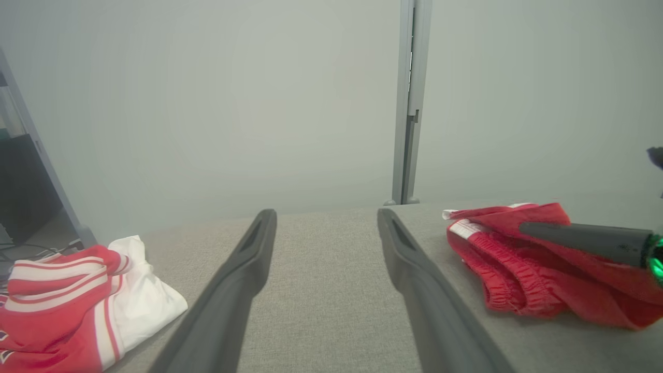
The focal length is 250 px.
Input: From where this photo was taken, how far away is point x=324, y=69?
Output: 62.2 centimeters
Input: Which object has the greater depth, point x=121, y=351 or point x=320, y=16?
Output: point x=320, y=16
Input: Let me know the depth of point x=409, y=168.
Output: 75.4 centimeters
